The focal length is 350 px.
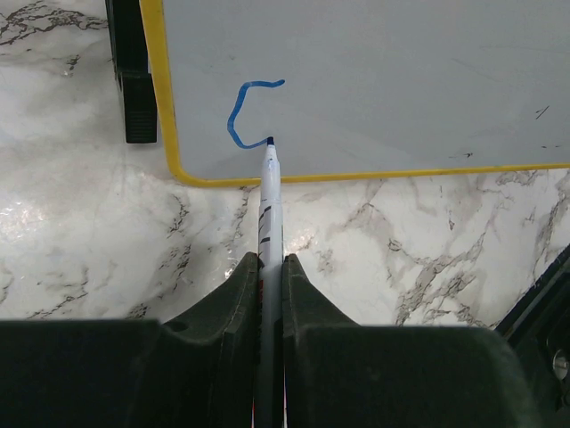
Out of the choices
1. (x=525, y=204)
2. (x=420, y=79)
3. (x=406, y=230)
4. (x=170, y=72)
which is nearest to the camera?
(x=170, y=72)

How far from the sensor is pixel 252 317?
104mm

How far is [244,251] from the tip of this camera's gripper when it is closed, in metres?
0.047

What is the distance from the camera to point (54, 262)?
0.148 meters

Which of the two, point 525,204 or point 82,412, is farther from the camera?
point 525,204

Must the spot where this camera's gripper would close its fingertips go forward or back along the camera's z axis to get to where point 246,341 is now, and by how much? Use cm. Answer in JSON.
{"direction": "back", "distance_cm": 5.9}

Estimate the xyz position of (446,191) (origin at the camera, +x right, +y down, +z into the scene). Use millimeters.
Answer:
(131, -22, 285)

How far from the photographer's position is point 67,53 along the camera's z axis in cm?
15.5

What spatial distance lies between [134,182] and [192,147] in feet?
0.147

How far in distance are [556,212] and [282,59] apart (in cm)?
40.2

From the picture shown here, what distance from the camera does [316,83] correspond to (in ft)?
0.410

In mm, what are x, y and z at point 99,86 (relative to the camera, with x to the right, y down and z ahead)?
(-87, -61, 161)

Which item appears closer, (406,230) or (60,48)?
(60,48)

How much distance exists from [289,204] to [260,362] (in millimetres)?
113

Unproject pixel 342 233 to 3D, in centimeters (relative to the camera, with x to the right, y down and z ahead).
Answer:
(3.6, 1.0, 22.8)

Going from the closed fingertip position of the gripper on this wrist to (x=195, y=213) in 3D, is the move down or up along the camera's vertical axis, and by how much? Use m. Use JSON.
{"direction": "up", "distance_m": 0.021}

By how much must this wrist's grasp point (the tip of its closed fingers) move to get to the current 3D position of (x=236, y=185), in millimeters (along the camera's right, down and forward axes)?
(-21, -37, 38)

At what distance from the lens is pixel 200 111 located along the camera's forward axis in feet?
0.406

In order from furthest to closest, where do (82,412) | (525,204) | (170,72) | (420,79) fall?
(525,204)
(420,79)
(170,72)
(82,412)

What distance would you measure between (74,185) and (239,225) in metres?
0.080

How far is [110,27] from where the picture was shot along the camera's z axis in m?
0.151

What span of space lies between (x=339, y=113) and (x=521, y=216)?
0.293m

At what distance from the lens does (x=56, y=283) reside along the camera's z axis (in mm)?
148

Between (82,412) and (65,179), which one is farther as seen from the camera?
(65,179)

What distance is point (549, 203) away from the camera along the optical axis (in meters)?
0.373

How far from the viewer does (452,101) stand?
5.92 inches

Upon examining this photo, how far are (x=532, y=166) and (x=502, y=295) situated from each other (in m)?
0.142
